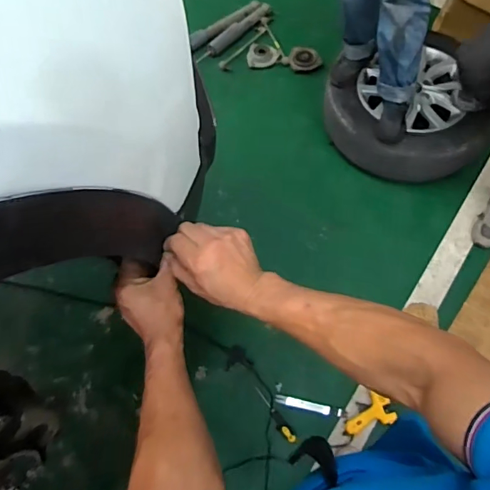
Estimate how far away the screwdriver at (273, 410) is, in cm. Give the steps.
Opposite edges: (260, 385), (293, 443)
Physical size across the line of sight ~ 21.8 cm
Size in the image = sqrt((293 - 260)**2 + (443 - 385)**2) = 67 px
Focal length ~ 460 px
Distance = focal length * physical size / size in the image = 460 * 21.8 / 67 = 149.7 cm
